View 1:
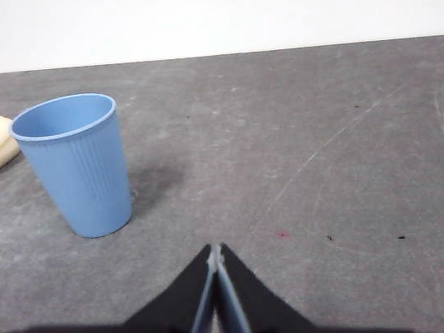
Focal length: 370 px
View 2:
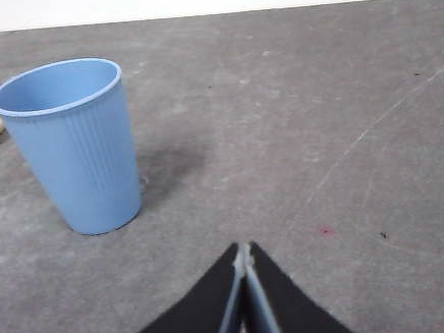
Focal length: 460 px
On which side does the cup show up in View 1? left
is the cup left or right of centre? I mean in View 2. left
